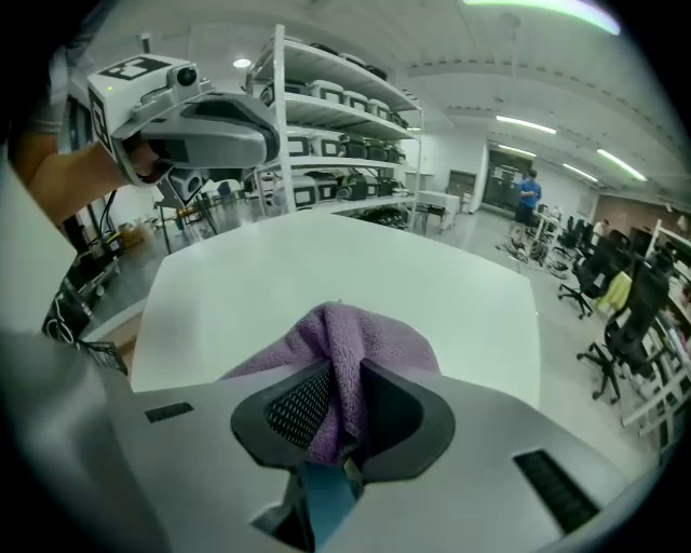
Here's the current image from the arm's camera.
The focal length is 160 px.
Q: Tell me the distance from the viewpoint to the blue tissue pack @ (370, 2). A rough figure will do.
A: Not in view
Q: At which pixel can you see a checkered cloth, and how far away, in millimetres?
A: Not in view
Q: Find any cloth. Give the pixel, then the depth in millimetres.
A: (351, 347), 102 mm
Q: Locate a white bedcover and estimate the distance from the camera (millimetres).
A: Not in the image
